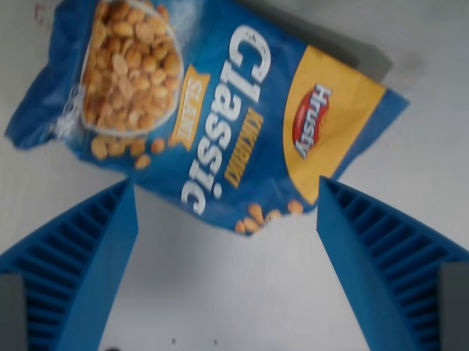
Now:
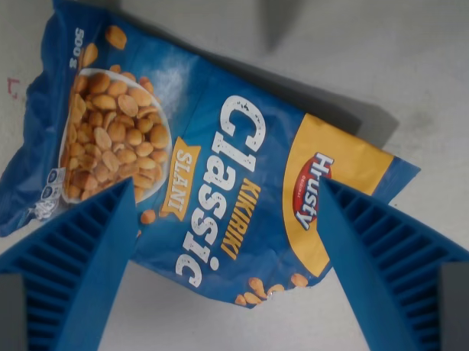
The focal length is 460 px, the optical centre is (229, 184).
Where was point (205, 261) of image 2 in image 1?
[209, 188]
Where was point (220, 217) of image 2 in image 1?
[225, 145]
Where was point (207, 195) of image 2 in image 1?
[213, 124]
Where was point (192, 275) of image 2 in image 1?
[197, 202]
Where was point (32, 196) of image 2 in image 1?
[55, 110]
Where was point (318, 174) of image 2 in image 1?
[317, 105]
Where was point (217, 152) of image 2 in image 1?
[225, 82]
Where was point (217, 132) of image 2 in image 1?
[226, 62]
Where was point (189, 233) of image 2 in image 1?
[195, 161]
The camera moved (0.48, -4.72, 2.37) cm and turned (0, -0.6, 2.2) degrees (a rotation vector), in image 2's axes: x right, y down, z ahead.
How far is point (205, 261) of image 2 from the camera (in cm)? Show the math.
Same point in image 1: (209, 188)
Lens distortion: small
Without the rotation = (209, 188) rotated by (0, 0.6, -2.2) degrees = (214, 189)
Shift in y = 189 - 261 = -72 px
Pixels from centre = 189 - 184 = 5 px
Depth = (focal length * move down - pixels from centre * move ahead) / shift = (460 * (-4.72) - 5 * 2.37) / (-72) = (-2171.2 - 11.85) / (-72) = -2183.05 / (-72) = 30.3 cm
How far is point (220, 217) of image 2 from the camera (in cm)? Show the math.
Same point in image 1: (225, 145)
Lens distortion: small
Without the rotation = (225, 145) rotated by (0, 0.6, -2.2) degrees = (228, 145)
Shift in y = 145 - 217 = -72 px
Pixels from centre = 145 - 184 = -39 px
Depth = (focal length * move down - pixels from centre * move ahead) / shift = (460 * (-4.72) - (-39) * 2.37) / (-72) = (-2171.2 - (-92.43)) / (-72) = -2078.77 / (-72) = 28.9 cm
